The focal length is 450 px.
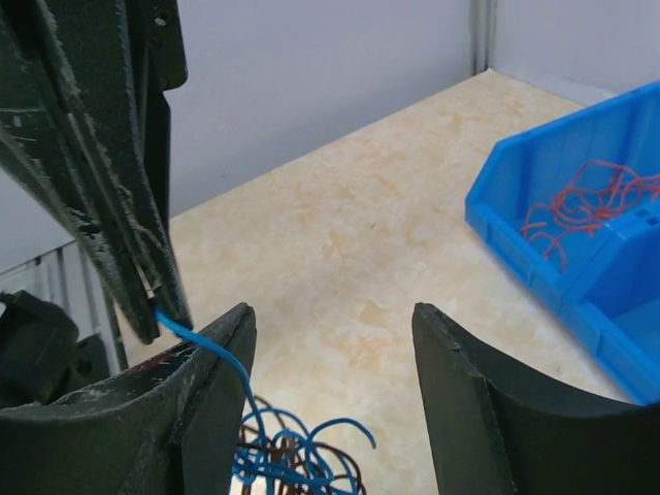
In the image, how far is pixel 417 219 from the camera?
544mm

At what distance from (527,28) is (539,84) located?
90mm

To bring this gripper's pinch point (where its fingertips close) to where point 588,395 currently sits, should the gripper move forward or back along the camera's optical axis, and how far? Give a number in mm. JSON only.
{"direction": "back", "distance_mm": 75}

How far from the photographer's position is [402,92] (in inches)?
30.69

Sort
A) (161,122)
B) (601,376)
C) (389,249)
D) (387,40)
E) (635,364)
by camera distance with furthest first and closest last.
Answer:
1. (387,40)
2. (389,249)
3. (601,376)
4. (635,364)
5. (161,122)

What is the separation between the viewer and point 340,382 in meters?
0.410

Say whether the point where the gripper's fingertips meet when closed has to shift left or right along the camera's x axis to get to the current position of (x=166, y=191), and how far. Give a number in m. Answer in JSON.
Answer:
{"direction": "left", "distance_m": 0.048}

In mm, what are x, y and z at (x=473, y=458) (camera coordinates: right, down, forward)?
(27, 40, 82)

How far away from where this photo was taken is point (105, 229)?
95 millimetres

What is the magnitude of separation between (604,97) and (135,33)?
0.725 metres

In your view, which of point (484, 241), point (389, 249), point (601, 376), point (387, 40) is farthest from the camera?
point (387, 40)

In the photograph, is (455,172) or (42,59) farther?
(455,172)

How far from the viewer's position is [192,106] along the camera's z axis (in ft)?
2.074

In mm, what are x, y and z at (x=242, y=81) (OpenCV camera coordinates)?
(-124, -237, 644)

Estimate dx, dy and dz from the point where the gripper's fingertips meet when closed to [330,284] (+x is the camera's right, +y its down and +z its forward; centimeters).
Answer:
(-0.1, 1.9, 34.9)

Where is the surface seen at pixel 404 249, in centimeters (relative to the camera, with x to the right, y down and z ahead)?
(8.6, 0.2, 51.2)

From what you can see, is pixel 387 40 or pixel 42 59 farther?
pixel 387 40

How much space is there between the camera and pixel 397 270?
0.492 metres

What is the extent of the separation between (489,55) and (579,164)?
16.04 inches

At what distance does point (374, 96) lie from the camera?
75.9 cm

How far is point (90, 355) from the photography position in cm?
48.3

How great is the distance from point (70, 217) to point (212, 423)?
0.053 metres

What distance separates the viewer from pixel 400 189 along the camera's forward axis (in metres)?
0.591

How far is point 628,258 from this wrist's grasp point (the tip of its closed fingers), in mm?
295

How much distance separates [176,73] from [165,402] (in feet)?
0.358

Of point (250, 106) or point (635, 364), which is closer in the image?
point (635, 364)

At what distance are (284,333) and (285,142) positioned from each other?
370mm
